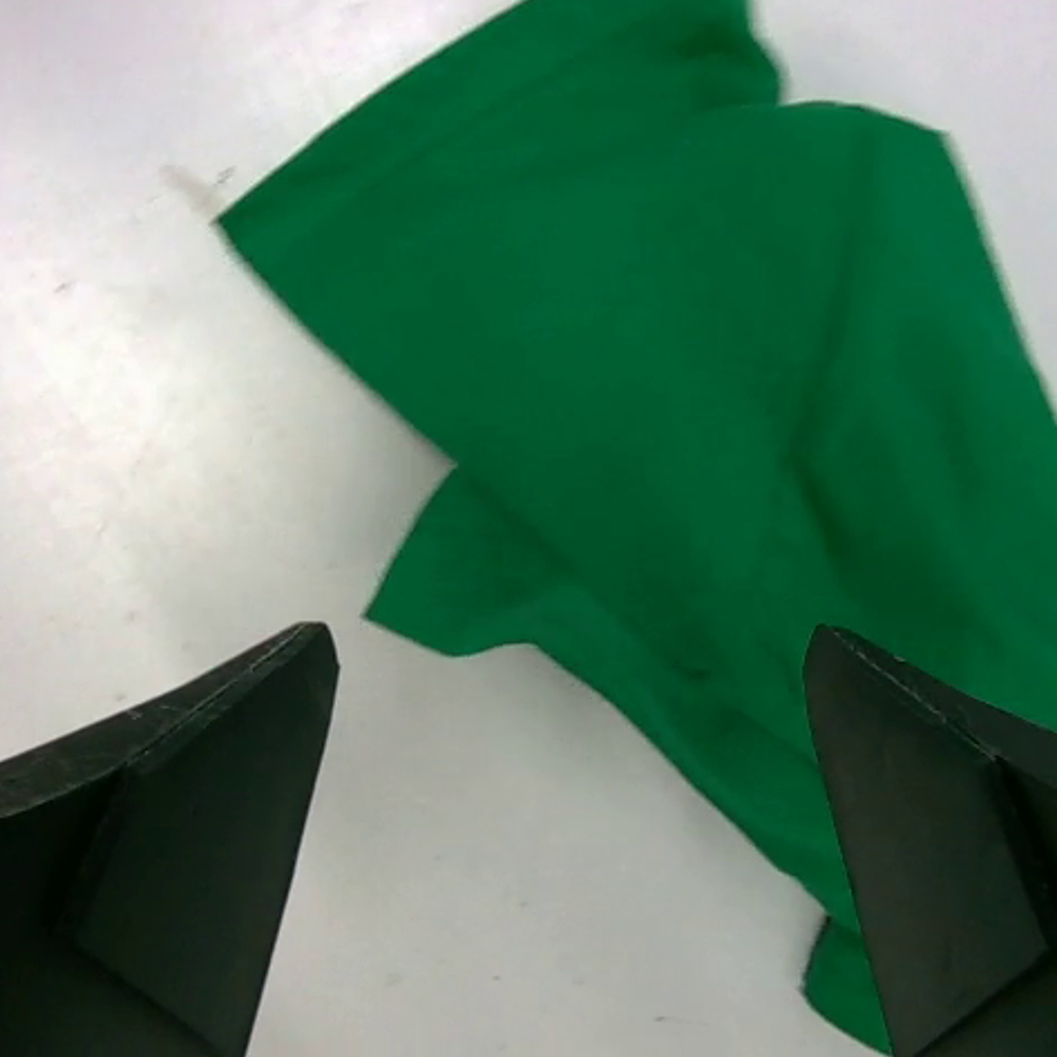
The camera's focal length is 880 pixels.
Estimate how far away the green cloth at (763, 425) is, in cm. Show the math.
Physical size ≈ 17.0 cm
Edges: (539, 648), (974, 216)
Apparent size = √((974 - 539)² + (648 - 216)²) = 613 px
Distance from the camera = focal length × physical size / apparent size = 880 × 17.0 / 613 = 24.4 cm
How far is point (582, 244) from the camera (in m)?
0.231
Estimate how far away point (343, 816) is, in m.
0.282
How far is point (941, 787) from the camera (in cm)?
9.3
